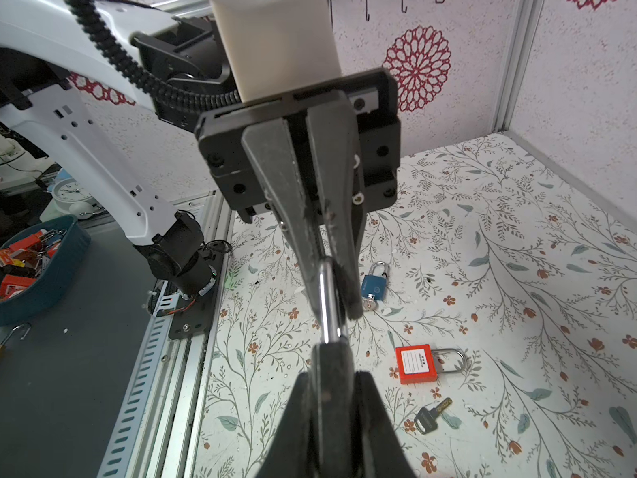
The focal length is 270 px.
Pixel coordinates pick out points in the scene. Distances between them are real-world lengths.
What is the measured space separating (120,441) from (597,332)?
2.122 feet

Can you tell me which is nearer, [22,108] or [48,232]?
[22,108]

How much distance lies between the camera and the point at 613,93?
0.433m

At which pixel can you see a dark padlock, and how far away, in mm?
[331, 368], 68 mm

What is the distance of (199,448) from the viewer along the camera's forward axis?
0.364 meters

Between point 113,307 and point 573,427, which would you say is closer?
point 573,427

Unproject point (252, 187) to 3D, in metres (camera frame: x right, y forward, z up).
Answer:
(-0.034, 0.146, 0.026)

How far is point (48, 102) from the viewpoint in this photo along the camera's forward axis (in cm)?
32.1

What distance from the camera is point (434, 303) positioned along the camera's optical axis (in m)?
0.414

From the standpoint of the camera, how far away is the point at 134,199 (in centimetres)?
39.2

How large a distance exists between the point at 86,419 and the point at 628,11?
101.2 cm

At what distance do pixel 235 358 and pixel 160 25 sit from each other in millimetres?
393

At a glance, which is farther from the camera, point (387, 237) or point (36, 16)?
point (387, 237)

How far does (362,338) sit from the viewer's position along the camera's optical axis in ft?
1.324

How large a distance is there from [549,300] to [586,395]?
11.8 centimetres

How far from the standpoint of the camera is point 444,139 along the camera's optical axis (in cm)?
73.9

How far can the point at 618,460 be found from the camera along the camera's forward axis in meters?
0.260

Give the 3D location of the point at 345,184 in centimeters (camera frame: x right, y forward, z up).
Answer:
(1.1, 10.9, 2.1)
